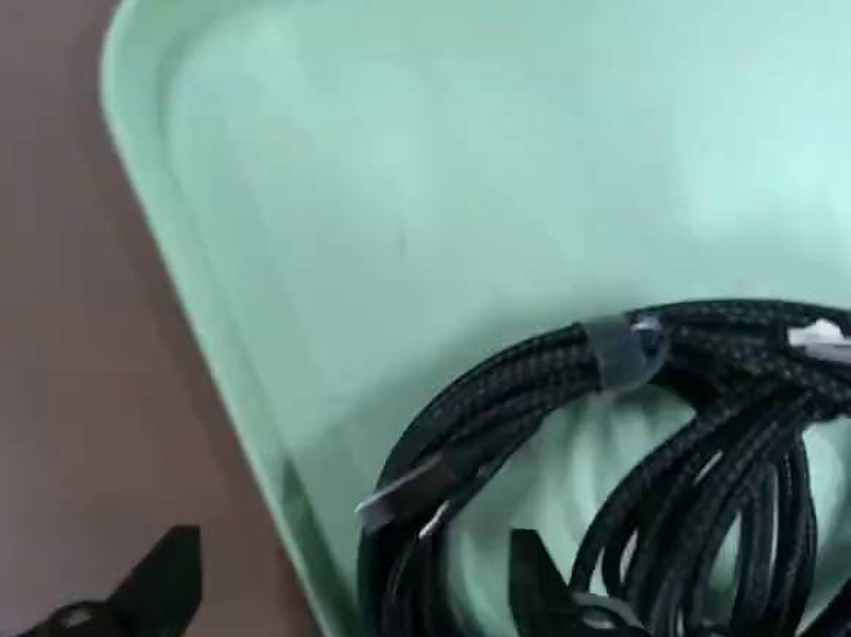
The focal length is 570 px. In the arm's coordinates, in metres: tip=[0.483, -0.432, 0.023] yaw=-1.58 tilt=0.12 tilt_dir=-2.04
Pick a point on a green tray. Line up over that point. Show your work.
Green tray: pixel (390, 189)
Going straight down, the gripper lands at: (357, 530)
Offset right in the image ≈ 0.011 m
Offset up in the image ≈ 0.097 m
Image right, in the arm's axes = (cos(yaw), sin(yaw)) = (cos(-1.58), sin(-1.58)) = (-0.009, -1.000)
Image up, in the arm's axes = (-sin(yaw), cos(yaw)) = (1.000, -0.009)
Move = offset right × image right + offset up × image up = 0.011 × (-0.009, -1.000) + 0.097 × (1.000, -0.009) = (0.097, -0.012) m
New position = tip + move = (0.483, -0.432) + (0.097, -0.012) = (0.580, -0.444) m
Length of the move = √(0.097² + (-0.012)²) = 0.098 m
Already lined up (within 0.02 m)? 0.098 ≥ 0.02, so no
